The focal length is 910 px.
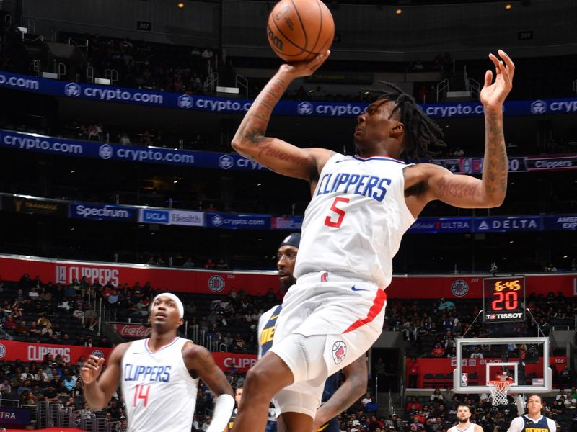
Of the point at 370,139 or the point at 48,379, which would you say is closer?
the point at 370,139

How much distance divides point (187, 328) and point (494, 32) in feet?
66.0

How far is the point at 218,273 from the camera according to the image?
35188mm

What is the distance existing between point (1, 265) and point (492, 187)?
29197mm

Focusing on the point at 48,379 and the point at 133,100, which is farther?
the point at 133,100

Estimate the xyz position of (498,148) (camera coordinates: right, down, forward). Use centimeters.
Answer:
(100, -32, 432)

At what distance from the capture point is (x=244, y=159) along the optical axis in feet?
119

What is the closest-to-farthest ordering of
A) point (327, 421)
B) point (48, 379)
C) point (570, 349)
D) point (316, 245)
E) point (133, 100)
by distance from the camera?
point (316, 245)
point (327, 421)
point (48, 379)
point (570, 349)
point (133, 100)

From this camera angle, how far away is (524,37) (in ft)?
132

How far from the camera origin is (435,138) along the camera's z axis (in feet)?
16.5

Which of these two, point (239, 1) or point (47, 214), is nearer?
point (47, 214)

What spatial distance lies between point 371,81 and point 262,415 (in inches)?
1419

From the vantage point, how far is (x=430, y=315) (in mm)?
33875

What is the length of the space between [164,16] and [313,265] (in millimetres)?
37449

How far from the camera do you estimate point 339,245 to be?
4395 millimetres

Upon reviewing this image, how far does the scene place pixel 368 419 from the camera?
25812 millimetres

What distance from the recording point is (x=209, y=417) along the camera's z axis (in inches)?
929

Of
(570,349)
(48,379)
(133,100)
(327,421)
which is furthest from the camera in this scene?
(133,100)

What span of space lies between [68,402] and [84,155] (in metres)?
13.9

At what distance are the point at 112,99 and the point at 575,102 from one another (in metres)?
17.9

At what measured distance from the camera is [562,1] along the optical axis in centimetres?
4028

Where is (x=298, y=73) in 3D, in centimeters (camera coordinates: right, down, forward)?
(5, -77, 486)

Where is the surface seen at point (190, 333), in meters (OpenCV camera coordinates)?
(-3.30, 3.98, 30.58)
